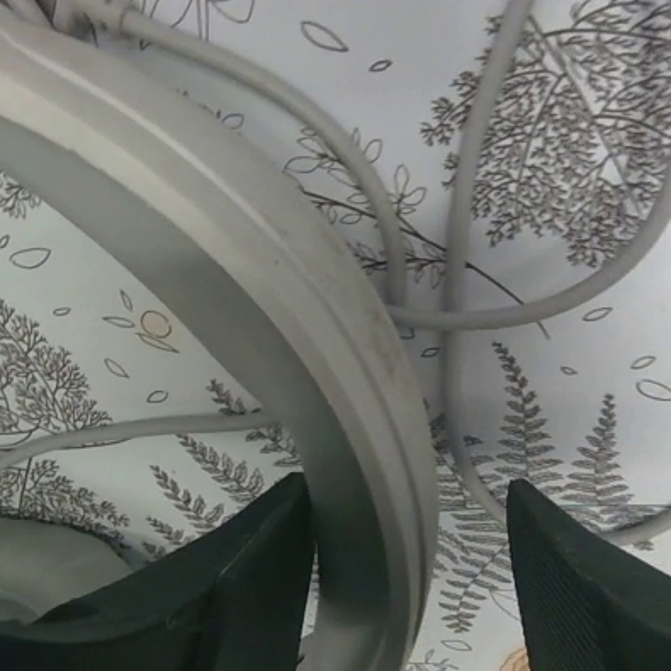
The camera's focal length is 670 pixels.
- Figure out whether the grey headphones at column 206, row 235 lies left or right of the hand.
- The grey headphones at column 206, row 235? left.
